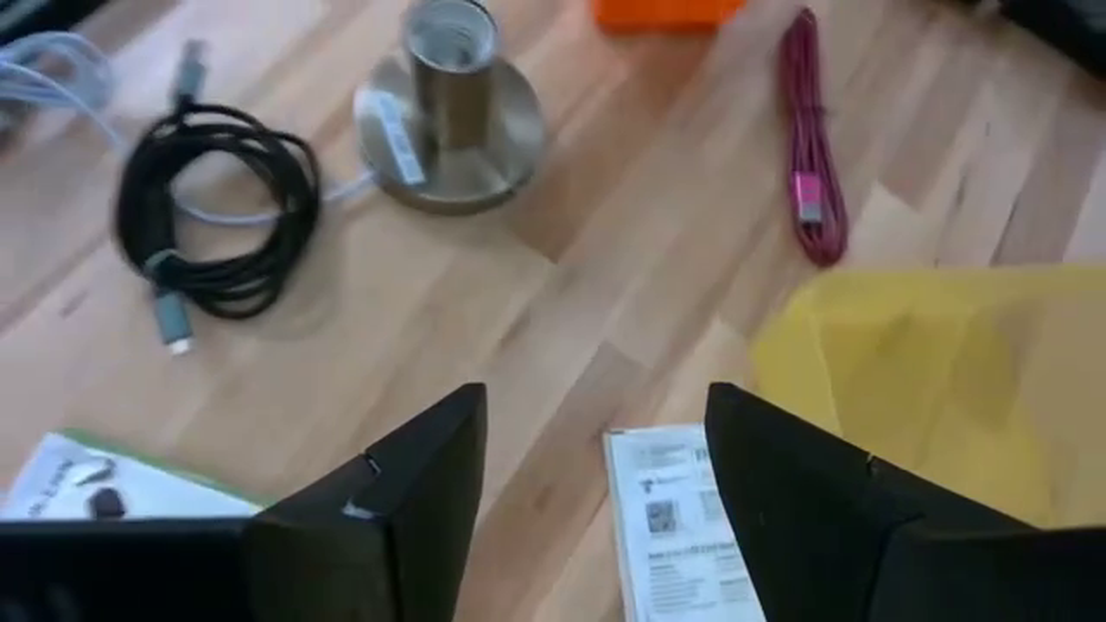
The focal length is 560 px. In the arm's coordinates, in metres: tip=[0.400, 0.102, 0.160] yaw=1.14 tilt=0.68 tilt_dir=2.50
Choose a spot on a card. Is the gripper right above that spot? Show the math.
Card: at (678, 520)
Where the gripper would land: (519, 463)
Error right in the picture ≈ 0.074 m
Error up in the picture ≈ -0.027 m
Picture right, in the arm's axes = (cos(yaw), sin(yaw)) = (cos(1.14), sin(1.14)) = (0.418, 0.909)
Picture up, in the arm's axes = (-sin(yaw), cos(yaw)) = (-0.909, 0.418)
Move = error right × picture right + error up × picture up = 0.074 × (0.418, 0.909) + (-0.027) × (-0.909, 0.418) = (0.055, 0.056) m
Goal = tip + move = (0.400, 0.102) + (0.055, 0.056) = (0.455, 0.158) m
Distance to move = √(0.055² + 0.056²) = 0.078 m
Lined up (within 0.02 m)? 0.078 ≥ 0.02, so no
